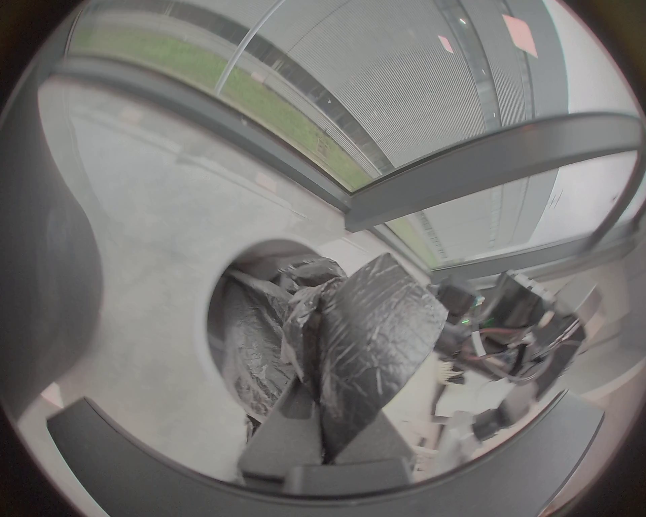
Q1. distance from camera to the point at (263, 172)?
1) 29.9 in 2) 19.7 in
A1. 2) 19.7 in

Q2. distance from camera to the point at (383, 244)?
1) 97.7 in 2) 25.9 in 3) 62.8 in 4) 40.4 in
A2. 4) 40.4 in

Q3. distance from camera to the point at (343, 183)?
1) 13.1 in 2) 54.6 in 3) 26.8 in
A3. 3) 26.8 in

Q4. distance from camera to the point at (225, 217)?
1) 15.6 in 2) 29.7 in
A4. 1) 15.6 in

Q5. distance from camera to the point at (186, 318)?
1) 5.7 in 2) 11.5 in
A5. 2) 11.5 in

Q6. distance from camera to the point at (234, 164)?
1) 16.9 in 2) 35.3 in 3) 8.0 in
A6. 1) 16.9 in

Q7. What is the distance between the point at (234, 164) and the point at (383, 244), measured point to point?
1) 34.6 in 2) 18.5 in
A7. 1) 34.6 in

